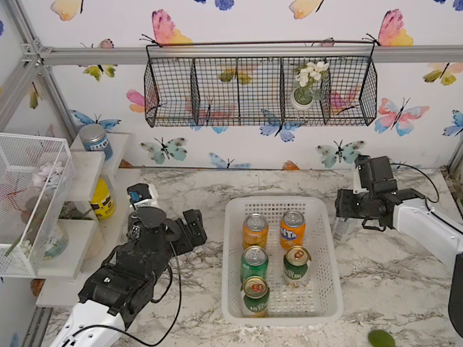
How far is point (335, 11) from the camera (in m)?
0.90
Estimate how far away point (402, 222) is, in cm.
67.9
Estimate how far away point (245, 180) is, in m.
1.22
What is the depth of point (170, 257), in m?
0.66
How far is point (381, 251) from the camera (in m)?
1.04
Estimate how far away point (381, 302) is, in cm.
94.5
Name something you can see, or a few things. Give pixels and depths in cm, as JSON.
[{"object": "green leaf", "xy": [380, 338], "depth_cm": 87.8}, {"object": "white flowers in vase", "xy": [302, 96], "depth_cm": 97.4}]
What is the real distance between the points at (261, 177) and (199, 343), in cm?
54.8
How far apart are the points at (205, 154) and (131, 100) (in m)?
0.27
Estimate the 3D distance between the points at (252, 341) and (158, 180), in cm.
58.5
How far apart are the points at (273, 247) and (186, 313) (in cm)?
28.8
